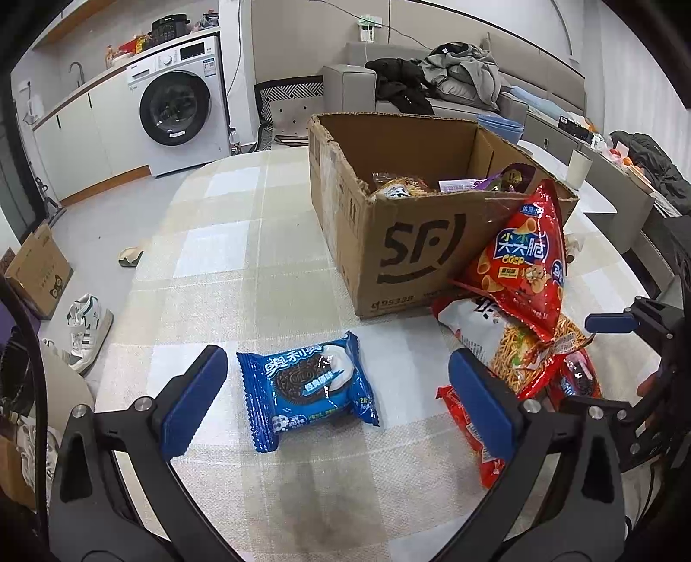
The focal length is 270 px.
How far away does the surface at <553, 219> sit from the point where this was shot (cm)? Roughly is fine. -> Around 13 cm.
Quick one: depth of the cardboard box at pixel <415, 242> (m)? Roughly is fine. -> The depth is 0.15 m.
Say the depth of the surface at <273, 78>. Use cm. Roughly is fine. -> About 171 cm from the camera.
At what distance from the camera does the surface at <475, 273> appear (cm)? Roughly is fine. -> Depth: 17 cm.
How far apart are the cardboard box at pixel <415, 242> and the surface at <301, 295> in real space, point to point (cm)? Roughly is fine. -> 11 cm
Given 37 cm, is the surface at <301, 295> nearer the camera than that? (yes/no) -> yes
